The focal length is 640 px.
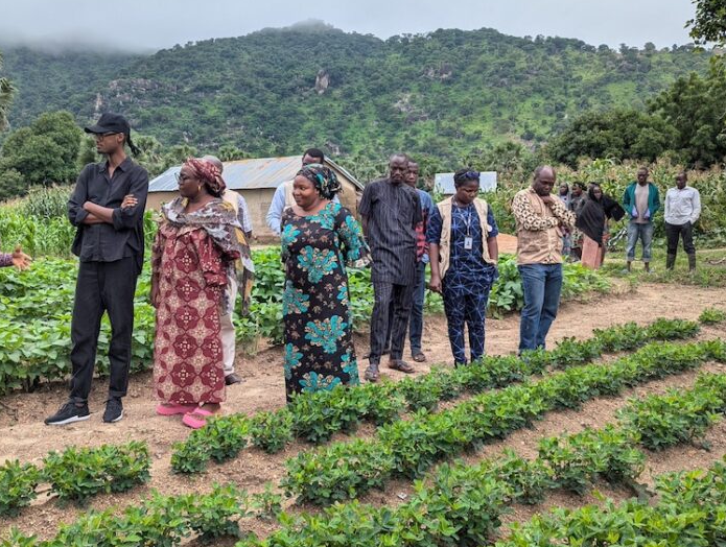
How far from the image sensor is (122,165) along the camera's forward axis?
4616mm

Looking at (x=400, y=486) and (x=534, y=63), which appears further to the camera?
(x=534, y=63)

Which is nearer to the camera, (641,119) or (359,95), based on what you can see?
(641,119)

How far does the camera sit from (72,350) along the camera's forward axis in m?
4.60

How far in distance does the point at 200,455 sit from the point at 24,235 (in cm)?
1144

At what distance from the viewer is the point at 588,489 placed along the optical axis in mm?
3747

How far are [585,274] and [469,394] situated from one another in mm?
6002

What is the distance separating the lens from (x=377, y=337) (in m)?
6.02

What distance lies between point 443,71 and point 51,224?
67021mm

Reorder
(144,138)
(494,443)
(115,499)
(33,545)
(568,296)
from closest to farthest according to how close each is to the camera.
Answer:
(33,545)
(115,499)
(494,443)
(568,296)
(144,138)

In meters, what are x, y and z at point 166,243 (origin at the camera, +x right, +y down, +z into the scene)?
(-1.45, -0.22, 4.62)

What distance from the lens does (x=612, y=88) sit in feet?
208

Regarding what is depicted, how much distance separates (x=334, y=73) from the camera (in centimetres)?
7839

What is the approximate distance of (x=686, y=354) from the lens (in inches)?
241

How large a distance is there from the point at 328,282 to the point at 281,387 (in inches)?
62.4

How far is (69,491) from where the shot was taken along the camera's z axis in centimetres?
327

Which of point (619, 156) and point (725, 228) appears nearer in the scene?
point (725, 228)

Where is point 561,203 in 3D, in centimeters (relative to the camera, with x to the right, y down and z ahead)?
(188, -68, 624)

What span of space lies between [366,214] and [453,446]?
2.63 metres

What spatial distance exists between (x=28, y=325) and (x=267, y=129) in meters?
61.3

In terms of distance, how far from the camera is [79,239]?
14.9 feet

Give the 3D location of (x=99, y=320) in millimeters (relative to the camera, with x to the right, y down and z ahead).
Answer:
(-1899, 342, 4507)

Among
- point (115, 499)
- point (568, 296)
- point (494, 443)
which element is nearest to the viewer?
point (115, 499)
